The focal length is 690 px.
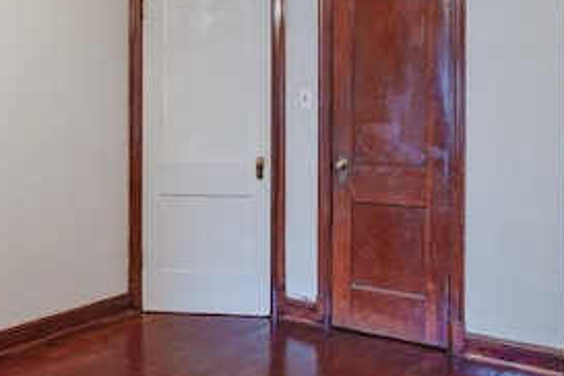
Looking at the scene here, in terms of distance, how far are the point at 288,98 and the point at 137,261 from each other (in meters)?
1.32

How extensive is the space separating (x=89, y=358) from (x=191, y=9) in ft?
6.69

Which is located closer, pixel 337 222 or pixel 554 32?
pixel 554 32

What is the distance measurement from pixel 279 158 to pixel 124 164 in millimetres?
912

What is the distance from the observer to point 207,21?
157 inches

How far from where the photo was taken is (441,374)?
3.44 m

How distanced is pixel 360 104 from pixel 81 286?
183cm

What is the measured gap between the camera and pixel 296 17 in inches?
155

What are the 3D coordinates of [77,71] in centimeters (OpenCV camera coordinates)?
(-112, -64, 363)

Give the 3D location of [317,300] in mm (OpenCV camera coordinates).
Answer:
(170, 622, 4067)

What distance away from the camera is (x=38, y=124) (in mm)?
3401

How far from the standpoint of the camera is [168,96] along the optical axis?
13.2 feet

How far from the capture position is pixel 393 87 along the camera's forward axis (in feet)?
12.3

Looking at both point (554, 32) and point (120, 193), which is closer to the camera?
point (554, 32)

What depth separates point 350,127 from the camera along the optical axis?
389 centimetres

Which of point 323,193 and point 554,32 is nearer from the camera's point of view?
point 554,32

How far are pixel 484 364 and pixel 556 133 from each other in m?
1.13

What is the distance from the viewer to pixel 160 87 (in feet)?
13.2

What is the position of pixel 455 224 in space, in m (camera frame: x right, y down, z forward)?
(0.82, 0.16, 3.67)

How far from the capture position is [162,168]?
4.08m

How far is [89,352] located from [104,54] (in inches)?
64.5
